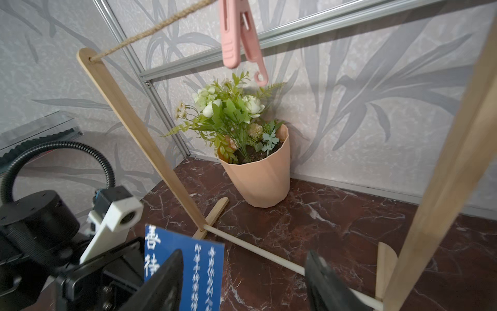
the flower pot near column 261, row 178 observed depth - 42.7 cm
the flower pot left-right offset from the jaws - right by 4.2 cm
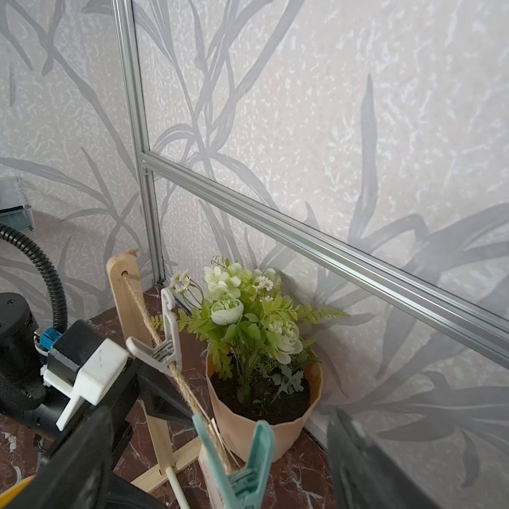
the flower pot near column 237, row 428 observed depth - 45.7 cm
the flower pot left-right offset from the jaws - right by 2.8 cm
